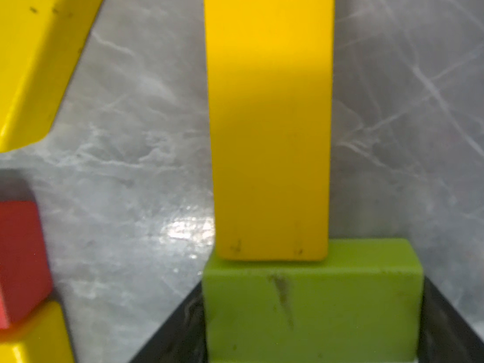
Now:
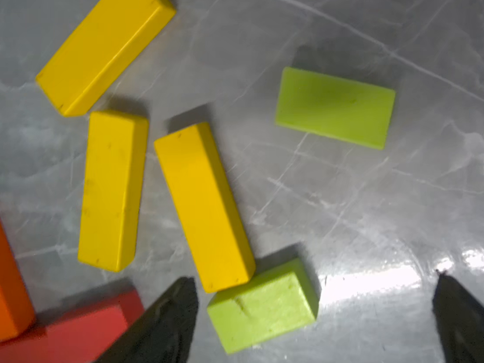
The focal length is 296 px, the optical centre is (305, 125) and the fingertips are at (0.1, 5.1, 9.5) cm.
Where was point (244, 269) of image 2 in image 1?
[326, 236]
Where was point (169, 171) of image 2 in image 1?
out of view
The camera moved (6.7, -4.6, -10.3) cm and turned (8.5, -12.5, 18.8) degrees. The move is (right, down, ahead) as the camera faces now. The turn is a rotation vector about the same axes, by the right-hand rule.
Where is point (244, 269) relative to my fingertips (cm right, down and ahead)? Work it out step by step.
In image 1: (326, 236)
Lens distortion: small
Without the rotation = (326, 236) rotated by (-8.5, 12.5, -18.8) degrees = (444, 271)
Disparity in x = 444 - 244 = 200 px
Pixels from centre = 444 - 305 = 139 px
Depth = (focal length · move right - pixels from centre · move ahead) / disparity = (296 · 6.7 - 139 · (-10.3)) / 200 = (1983.2 - (-1431.7)) / 200 = 3414.9 / 200 = 17.1 cm
Right of the camera ≈ -3.5 cm
Down from the camera ≈ 7.8 cm
Offset = (right, down, depth) - fingertips = (-3.5, 7.8, 17.1) - (0.1, 5.1, 9.5) = (-3.6, 2.7, 7.6) cm
Between the fingers? no
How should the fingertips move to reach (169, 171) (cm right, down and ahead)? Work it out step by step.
In image 1: out of view, so can't triangulate
Depth by eye ≈ 17.6 cm
Right of the camera = (x - centre x) · depth / focal length = (169 - 305) · 17.6 / 296 = -8.1 cm
Down from the camera = (y - centre y) · depth / focal length = (171 - 125) · 17.6 / 296 = 2.7 cm
Offset = (right, down, depth) - fingertips = (-8.1, 2.7, 17.6) - (0.1, 5.1, 9.5) = (-8.2, -2.4, 8.1) cm
Between the fingers? no
